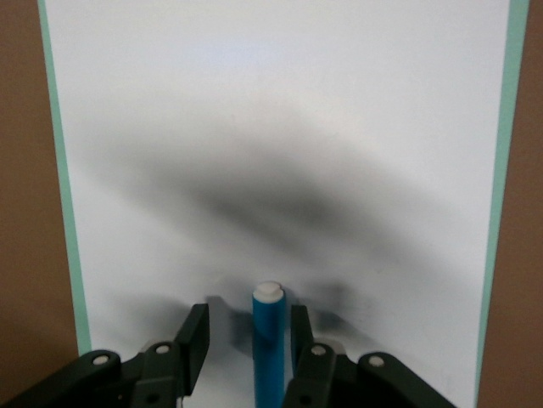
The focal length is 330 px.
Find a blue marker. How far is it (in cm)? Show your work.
Location: (268, 341)
Endpoints: (253, 345), (284, 345)
Apparent span = 284 - 253 = 31 px
Real span ≈ 1.6 cm
Distance = focal length * real span / apparent span = 330 * 1.6 / 31 = 17.0 cm
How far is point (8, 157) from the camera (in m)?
0.171
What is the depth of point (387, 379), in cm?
10.0
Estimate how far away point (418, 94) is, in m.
0.152
